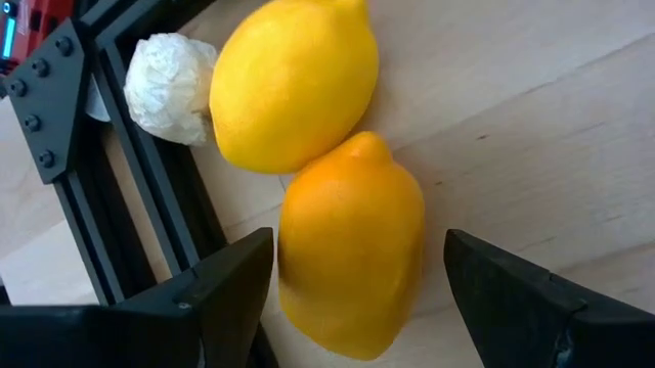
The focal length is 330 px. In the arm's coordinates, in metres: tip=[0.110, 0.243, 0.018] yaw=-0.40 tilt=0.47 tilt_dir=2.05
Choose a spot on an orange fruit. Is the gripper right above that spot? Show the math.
Orange fruit: pixel (351, 245)
Going straight down, the gripper lands at: (361, 244)
Offset right in the picture ≈ 0.002 m
Offset up in the picture ≈ 0.004 m
Picture right, in the arm's axes = (cos(yaw), sin(yaw)) = (cos(-0.40), sin(-0.40)) = (0.921, -0.389)
Picture up, in the arm's axes = (-sin(yaw), cos(yaw)) = (0.389, 0.921)
Move = offset right * picture right + offset up * picture up = 0.002 * (0.921, -0.389) + 0.004 * (0.389, 0.921) = (0.003, 0.003) m
Goal = tip + move = (0.110, 0.243) + (0.003, 0.003) = (0.113, 0.246) m
Distance to move = sqrt(0.003^2 + 0.003^2) = 0.004 m
Lined up (within 0.02 m)? 0.004 < 0.02, so yes
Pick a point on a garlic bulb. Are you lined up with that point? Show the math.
Garlic bulb: pixel (168, 87)
Going straight down, the gripper lands at: (361, 244)
Offset right in the picture ≈ -0.064 m
Offset up in the picture ≈ 0.053 m
Picture right, in the arm's axes = (cos(yaw), sin(yaw)) = (cos(-0.40), sin(-0.40)) = (0.921, -0.389)
Picture up, in the arm's axes = (-sin(yaw), cos(yaw)) = (0.389, 0.921)
Move = offset right * picture right + offset up * picture up = -0.064 * (0.921, -0.389) + 0.053 * (0.389, 0.921) = (-0.038, 0.074) m
Goal = tip + move = (0.110, 0.243) + (-0.038, 0.074) = (0.072, 0.317) m
Distance to move = sqrt((-0.038)^2 + 0.074^2) = 0.083 m
Lined up (within 0.02 m)? 0.083 >= 0.02, so no
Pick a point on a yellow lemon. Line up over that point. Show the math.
Yellow lemon: pixel (295, 83)
Going straight down, the gripper lands at: (361, 244)
Offset right in the picture ≈ -0.014 m
Offset up in the picture ≈ 0.051 m
Picture right, in the arm's axes = (cos(yaw), sin(yaw)) = (cos(-0.40), sin(-0.40)) = (0.921, -0.389)
Picture up, in the arm's axes = (-sin(yaw), cos(yaw)) = (0.389, 0.921)
Move = offset right * picture right + offset up * picture up = -0.014 * (0.921, -0.389) + 0.051 * (0.389, 0.921) = (0.007, 0.052) m
Goal = tip + move = (0.110, 0.243) + (0.007, 0.052) = (0.117, 0.295) m
Distance to move = sqrt(0.007^2 + 0.052^2) = 0.052 m
Lined up before the move (within 0.02 m)? 0.052 >= 0.02, so no
